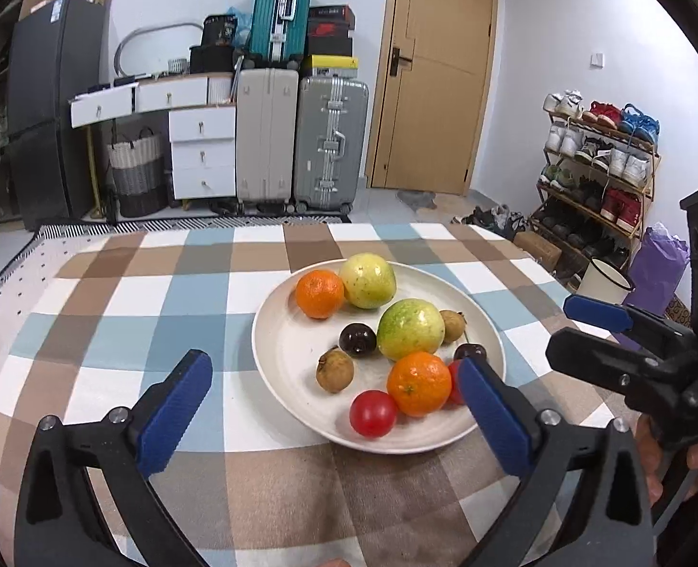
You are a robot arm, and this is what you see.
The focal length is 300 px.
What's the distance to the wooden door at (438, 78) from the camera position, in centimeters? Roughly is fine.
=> About 165 centimeters.
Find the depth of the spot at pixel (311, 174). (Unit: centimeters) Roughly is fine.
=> About 141 centimeters.
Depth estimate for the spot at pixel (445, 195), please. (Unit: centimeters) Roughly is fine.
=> About 221 centimeters.
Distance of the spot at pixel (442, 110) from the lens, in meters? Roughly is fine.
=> About 1.81 meters.
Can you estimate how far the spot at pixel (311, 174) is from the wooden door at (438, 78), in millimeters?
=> About 1244 millimeters.
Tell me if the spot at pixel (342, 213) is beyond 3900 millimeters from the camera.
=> No.
